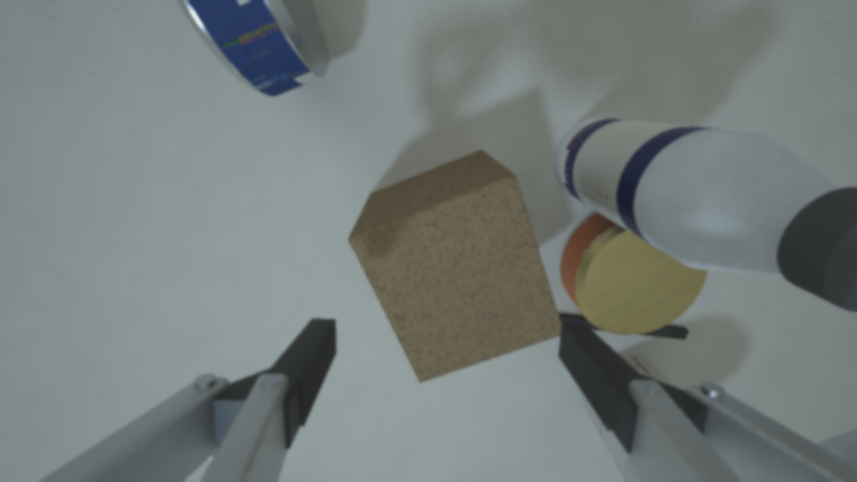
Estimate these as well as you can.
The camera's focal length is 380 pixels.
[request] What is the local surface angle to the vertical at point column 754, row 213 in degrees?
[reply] 22°
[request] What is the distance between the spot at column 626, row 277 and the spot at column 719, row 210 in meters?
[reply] 0.124 m
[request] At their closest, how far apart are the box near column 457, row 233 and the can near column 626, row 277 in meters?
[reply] 0.028 m
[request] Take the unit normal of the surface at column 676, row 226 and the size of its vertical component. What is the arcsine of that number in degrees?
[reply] 21°
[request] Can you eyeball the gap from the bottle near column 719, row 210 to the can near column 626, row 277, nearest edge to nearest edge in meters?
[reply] 0.008 m
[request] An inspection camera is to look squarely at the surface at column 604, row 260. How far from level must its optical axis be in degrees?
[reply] 90°
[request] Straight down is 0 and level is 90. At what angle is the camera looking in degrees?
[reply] 21°
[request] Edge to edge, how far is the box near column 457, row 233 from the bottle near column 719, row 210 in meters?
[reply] 0.039 m
